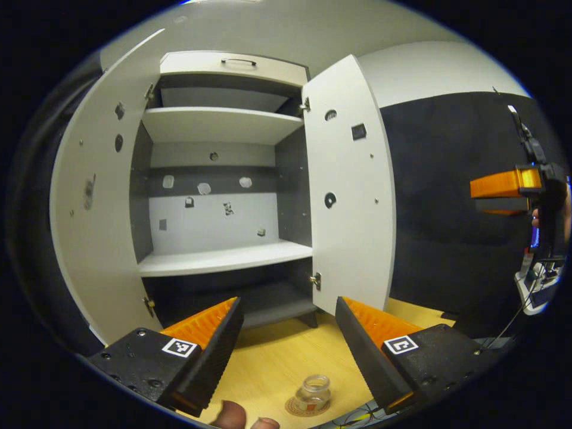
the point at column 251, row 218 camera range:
0.721 m
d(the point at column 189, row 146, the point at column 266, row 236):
0.502 m
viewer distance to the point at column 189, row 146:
0.602 m
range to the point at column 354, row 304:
0.123 m
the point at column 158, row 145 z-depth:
0.544 m
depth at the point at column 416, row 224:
0.873 m
